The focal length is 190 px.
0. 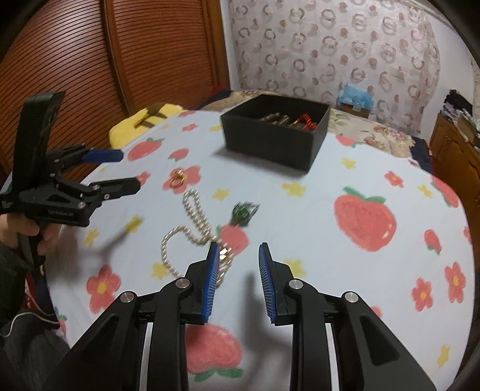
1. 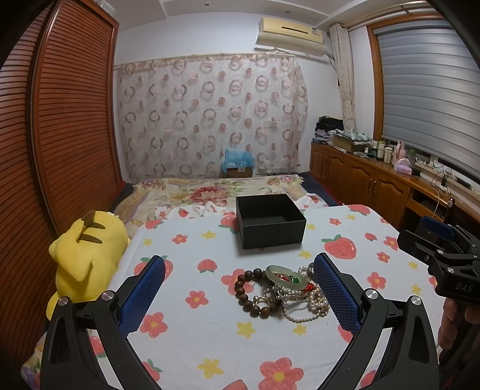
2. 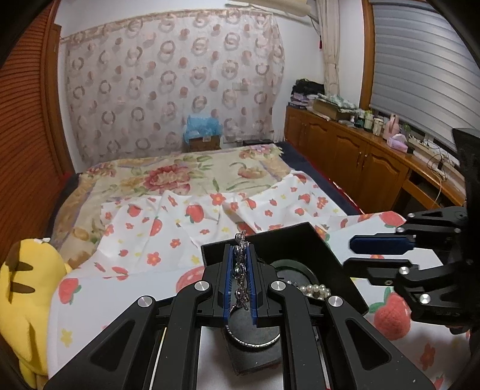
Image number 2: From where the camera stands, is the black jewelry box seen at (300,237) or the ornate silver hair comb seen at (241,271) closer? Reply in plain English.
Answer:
The ornate silver hair comb is closest.
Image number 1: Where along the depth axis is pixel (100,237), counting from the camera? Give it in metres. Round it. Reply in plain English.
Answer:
0.51 m from the camera.
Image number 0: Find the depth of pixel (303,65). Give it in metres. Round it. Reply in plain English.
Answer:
The camera is 1.47 m from pixel (303,65).
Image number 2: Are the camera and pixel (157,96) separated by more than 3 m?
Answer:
No.
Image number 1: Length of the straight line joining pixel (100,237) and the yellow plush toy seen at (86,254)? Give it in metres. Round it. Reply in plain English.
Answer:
0.11 m
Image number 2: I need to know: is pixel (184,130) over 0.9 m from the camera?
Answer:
Yes.
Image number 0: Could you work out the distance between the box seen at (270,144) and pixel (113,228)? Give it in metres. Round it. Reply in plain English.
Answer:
My estimate is 0.22 m.
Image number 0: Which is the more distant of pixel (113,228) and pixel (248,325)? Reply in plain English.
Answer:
Pixel (113,228), it's more distant.
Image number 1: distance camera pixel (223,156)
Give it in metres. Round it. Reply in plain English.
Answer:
Roughly 2.18 m.
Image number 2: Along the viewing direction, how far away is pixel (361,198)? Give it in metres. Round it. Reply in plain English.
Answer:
1.24 m or so.
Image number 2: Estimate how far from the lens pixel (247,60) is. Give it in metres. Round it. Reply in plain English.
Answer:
The camera is 1.46 m from pixel (247,60).
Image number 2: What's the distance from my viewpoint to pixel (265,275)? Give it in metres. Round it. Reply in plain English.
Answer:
Its depth is about 0.09 m.
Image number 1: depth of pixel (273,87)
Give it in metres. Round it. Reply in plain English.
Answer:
Close to 1.87 m.
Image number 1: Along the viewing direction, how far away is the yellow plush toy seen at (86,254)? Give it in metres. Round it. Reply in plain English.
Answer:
Roughly 0.40 m from the viewpoint.
